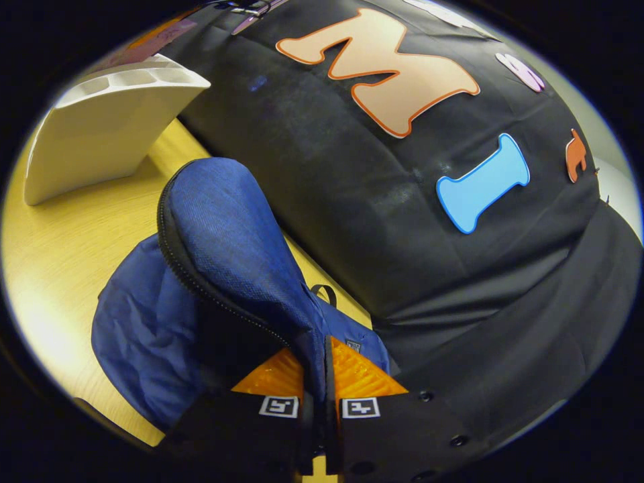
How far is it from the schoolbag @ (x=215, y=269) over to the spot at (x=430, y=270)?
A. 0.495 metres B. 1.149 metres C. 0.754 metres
A. 0.495 metres
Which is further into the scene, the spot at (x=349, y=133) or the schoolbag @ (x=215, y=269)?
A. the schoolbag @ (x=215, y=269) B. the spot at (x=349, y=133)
B. the spot at (x=349, y=133)
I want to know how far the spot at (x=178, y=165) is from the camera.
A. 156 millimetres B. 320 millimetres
B. 320 millimetres
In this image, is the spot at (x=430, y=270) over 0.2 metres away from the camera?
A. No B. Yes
B. Yes
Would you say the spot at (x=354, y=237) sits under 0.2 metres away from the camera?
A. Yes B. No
B. No
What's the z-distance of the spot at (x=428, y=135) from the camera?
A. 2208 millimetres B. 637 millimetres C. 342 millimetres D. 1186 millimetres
C. 342 millimetres
